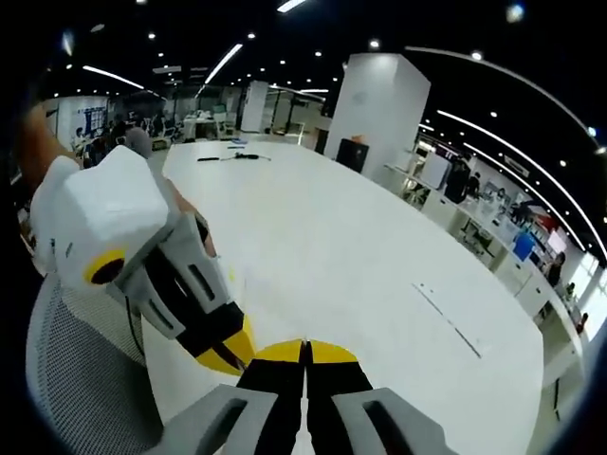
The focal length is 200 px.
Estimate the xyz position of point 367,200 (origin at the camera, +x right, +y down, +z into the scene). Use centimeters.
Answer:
(27.6, -17.3, 83.4)

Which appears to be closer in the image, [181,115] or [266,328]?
[266,328]

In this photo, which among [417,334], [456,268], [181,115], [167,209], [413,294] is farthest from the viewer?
[181,115]

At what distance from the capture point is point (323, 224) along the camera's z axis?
0.58 m

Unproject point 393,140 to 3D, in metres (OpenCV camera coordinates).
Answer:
(1.057, -1.185, 2.007)

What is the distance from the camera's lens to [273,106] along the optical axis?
470.1 cm

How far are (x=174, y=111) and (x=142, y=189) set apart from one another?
241.26 inches

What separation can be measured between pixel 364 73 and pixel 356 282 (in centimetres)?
252.8

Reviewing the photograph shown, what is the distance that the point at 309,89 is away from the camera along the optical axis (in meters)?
4.31

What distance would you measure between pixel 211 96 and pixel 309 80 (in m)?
2.84

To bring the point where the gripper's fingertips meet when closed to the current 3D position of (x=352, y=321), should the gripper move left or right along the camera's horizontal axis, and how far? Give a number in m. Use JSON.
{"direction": "right", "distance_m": 0.075}

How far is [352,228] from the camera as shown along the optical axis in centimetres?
59.7

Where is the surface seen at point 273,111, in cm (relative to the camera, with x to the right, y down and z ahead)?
(-86.7, -365.0, 478.4)

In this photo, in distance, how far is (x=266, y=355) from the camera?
3.26 inches

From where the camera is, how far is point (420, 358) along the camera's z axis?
0.28 metres

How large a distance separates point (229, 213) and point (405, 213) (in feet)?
2.48

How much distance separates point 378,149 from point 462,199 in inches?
45.24

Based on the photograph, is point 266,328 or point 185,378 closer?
point 185,378

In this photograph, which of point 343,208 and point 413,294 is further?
point 343,208

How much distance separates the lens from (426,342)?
0.31m

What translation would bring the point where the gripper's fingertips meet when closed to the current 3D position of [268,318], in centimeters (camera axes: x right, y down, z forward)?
(-6.8, 7.1, 17.4)

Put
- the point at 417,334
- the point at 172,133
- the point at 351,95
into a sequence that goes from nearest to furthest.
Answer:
1. the point at 417,334
2. the point at 351,95
3. the point at 172,133

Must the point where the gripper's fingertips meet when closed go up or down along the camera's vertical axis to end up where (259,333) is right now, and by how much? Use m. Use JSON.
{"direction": "down", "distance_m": 0.086}

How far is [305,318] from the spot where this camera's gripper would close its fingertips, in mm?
205

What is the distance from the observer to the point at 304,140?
4.58 m

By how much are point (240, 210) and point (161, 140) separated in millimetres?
4500

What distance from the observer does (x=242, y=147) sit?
1.14 m
